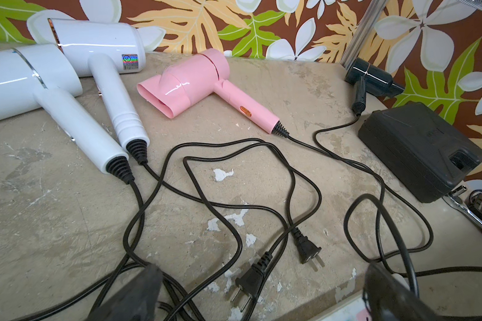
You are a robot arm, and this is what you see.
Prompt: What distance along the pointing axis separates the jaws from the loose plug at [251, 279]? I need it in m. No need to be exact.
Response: 0.08 m.

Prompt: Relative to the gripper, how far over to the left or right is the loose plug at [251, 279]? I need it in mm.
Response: Left 14 mm.

